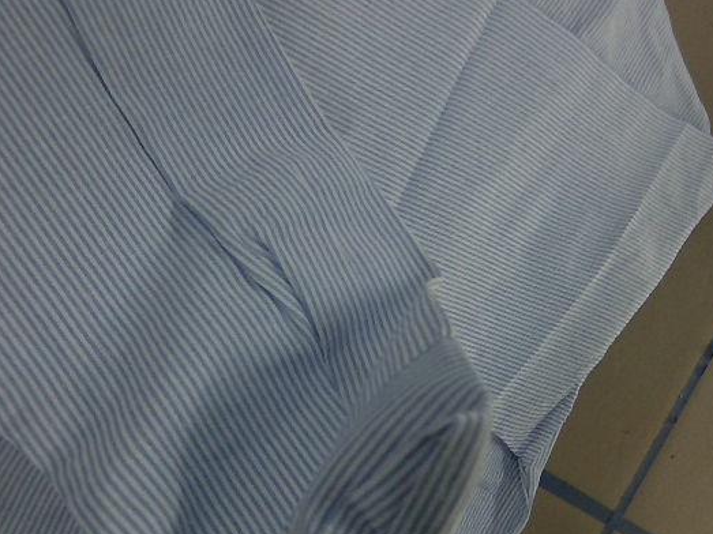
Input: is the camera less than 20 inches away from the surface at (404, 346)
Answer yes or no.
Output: yes
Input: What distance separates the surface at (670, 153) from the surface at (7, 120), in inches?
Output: around 13.1 inches
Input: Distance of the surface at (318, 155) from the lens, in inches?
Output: around 10.2 inches
